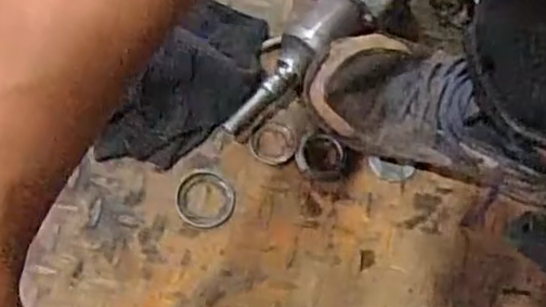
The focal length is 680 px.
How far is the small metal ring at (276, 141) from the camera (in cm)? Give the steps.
Edges: (248, 144), (298, 144)
True size ≈ 4.8 cm
Apparent size = 298 − 248 = 50 px
Depth = focal length × true size ÷ apparent size = 680 × 4.8 ÷ 50 = 65.3 cm
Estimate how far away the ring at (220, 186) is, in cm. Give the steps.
Edges: (175, 199), (236, 199)
True size ≈ 5.7 cm
Apparent size = 236 − 175 = 61 px
Depth = focal length × true size ÷ apparent size = 680 × 5.7 ÷ 61 = 63.5 cm
